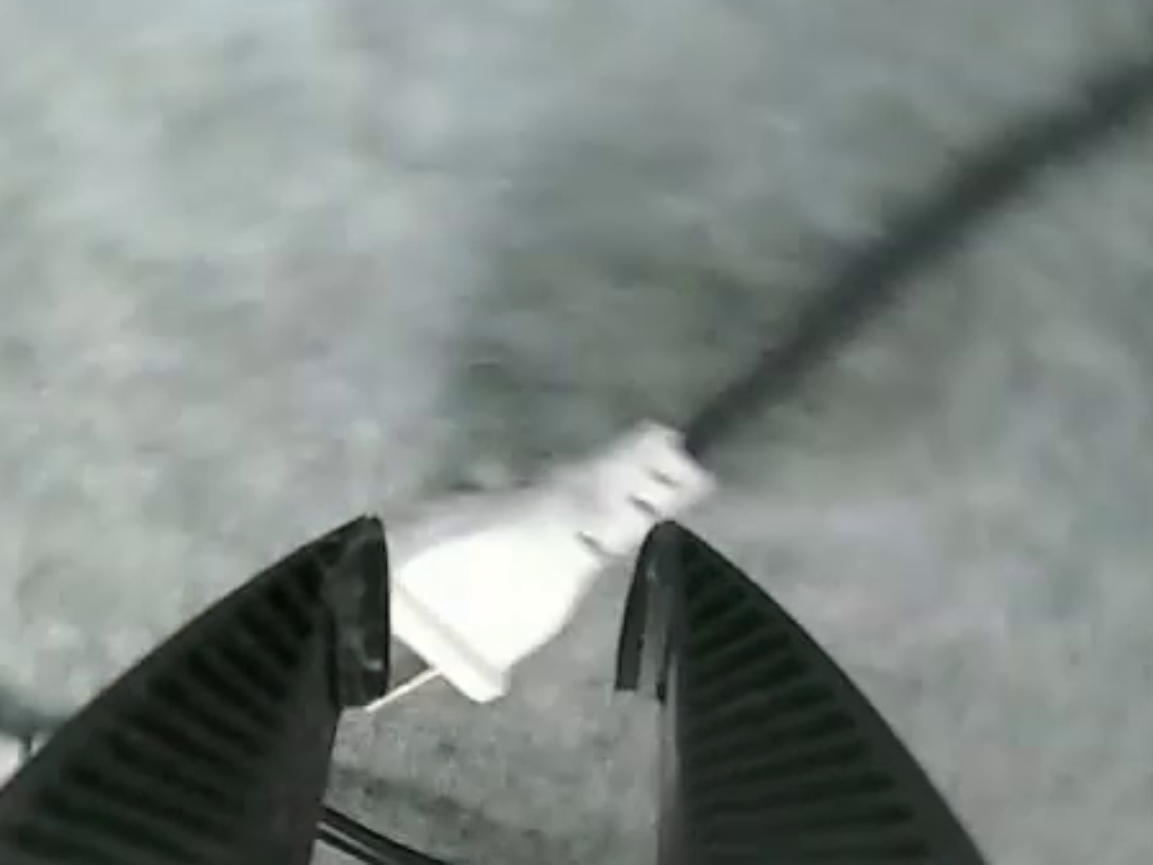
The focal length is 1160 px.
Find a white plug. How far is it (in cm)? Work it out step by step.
Location: (496, 571)
Edge pixels: (407, 645), (624, 433)
Apparent span = √((624 − 407)² + (645 − 433)²) = 303 px
Real span ≈ 3.6 cm
Depth = focal length × real span / apparent span = 1160 × 3.6 / 303 = 13.8 cm
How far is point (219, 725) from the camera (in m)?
0.099
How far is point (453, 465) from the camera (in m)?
0.139
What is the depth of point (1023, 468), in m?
0.138
